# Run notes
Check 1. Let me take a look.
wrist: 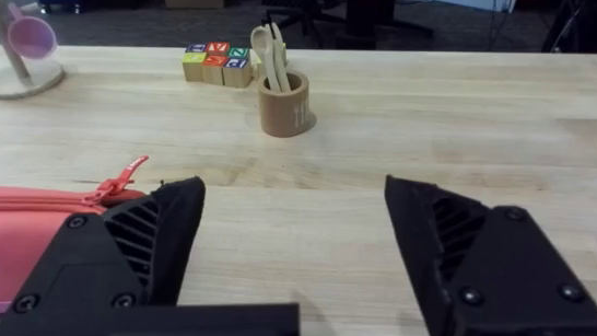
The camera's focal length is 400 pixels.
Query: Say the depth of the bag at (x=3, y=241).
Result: roughly 0.27 m
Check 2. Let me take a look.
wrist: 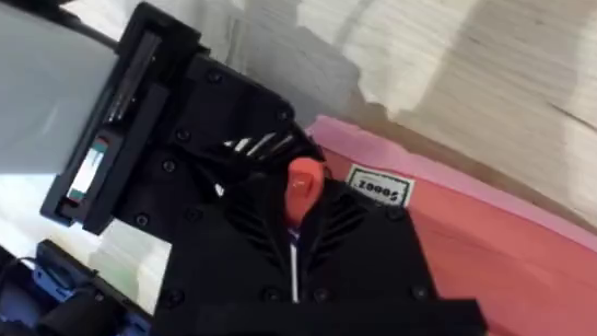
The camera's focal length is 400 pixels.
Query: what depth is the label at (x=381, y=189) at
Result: roughly 0.22 m
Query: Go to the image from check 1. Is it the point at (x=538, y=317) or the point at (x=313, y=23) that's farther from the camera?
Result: the point at (x=313, y=23)
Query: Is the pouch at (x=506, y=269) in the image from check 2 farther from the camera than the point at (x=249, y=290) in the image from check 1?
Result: nope
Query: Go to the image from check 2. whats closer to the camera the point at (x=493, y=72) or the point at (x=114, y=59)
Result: the point at (x=114, y=59)
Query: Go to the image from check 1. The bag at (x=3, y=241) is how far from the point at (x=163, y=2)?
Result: roughly 3.39 m
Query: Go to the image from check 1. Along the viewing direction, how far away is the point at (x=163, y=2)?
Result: roughly 3.21 m
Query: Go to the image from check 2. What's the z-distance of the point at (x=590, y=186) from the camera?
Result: roughly 0.24 m
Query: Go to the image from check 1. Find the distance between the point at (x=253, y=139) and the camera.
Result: roughly 0.46 m
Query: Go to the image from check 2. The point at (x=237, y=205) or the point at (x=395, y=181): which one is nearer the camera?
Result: the point at (x=237, y=205)
